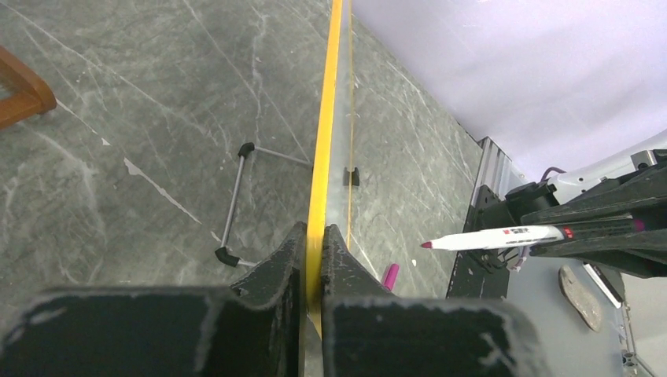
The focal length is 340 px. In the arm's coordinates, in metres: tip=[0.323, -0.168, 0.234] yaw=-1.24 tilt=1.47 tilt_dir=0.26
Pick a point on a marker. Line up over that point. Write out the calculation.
Marker: pixel (533, 235)
Going straight down, the gripper lands at: (197, 319)
Offset right in the picture ≈ 0.106 m
Offset up in the picture ≈ 0.009 m
Picture right, in the arm's axes = (cos(yaw), sin(yaw)) = (cos(-1.24), sin(-1.24)) = (0.325, -0.946)
Picture up, in the arm's axes = (-sin(yaw), cos(yaw)) = (0.946, 0.325)
Move = offset right × picture right + offset up × picture up = 0.106 × (0.325, -0.946) + 0.009 × (0.946, 0.325) = (0.043, -0.097) m
Goal = tip + move = (0.323, -0.168) + (0.043, -0.097) = (0.366, -0.265) m
Distance to move = √(0.043² + (-0.097)²) = 0.106 m
Lined up already (within 0.02 m)? 0.106 ≥ 0.02, so no
